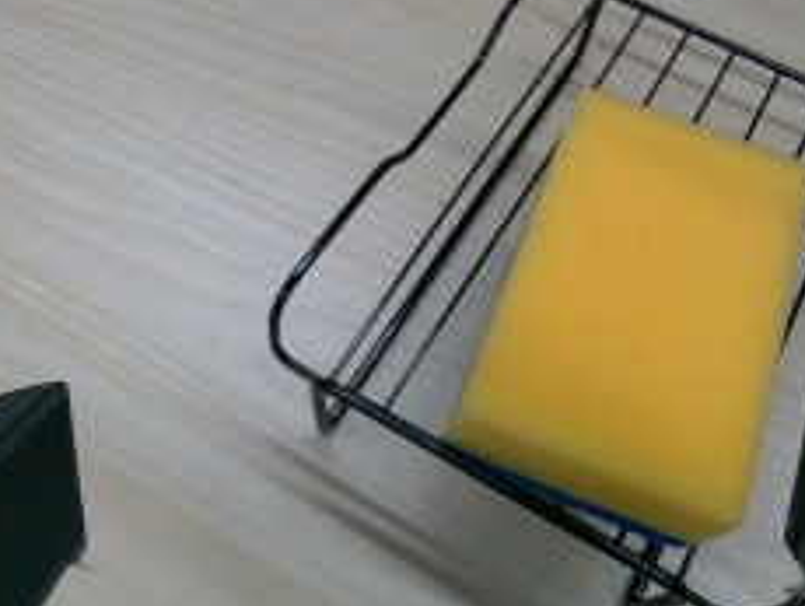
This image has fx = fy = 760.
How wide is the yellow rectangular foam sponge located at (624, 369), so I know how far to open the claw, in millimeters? 68
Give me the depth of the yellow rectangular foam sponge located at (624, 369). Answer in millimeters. 183
